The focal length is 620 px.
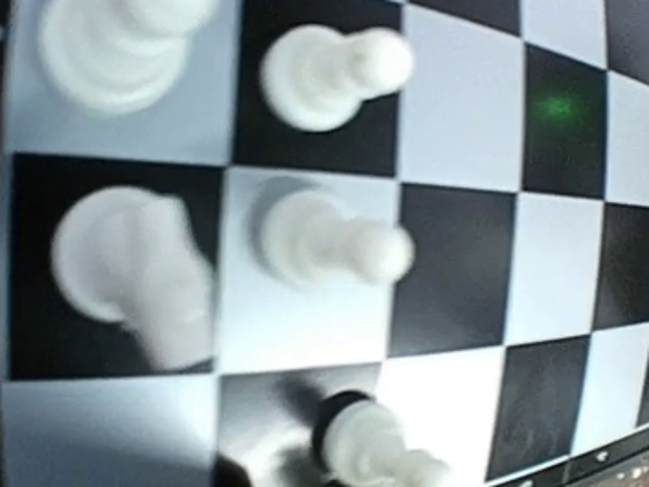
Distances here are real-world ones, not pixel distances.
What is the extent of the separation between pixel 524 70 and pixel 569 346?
0.06m

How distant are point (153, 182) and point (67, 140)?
0.01m

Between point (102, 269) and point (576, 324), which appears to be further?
point (576, 324)

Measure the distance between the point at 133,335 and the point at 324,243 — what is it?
30mm

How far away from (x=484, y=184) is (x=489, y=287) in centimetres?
2.0

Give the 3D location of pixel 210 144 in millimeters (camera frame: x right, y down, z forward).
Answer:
(-16, -14, 88)

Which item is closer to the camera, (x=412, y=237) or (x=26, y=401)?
(x=26, y=401)

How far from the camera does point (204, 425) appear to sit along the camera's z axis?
0.09m

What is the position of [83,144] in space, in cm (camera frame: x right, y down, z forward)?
(-3.2, -1.3, 7.8)

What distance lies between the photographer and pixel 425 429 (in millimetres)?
116

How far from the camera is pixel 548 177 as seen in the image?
0.13 meters

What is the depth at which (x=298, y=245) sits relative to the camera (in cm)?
8.8

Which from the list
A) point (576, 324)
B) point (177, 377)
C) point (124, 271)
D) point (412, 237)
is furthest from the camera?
point (576, 324)

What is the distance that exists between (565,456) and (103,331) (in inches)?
4.62

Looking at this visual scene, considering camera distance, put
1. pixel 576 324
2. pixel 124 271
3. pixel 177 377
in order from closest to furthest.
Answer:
pixel 124 271
pixel 177 377
pixel 576 324

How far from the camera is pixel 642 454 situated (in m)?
0.17

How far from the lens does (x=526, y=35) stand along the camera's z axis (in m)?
0.12

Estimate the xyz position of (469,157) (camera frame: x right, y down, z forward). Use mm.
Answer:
(28, -16, 114)

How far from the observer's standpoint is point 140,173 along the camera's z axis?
3.27 inches

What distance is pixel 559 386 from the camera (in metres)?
0.14

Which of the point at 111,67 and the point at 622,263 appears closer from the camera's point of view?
the point at 111,67

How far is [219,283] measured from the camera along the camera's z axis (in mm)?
91

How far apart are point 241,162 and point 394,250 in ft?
0.09
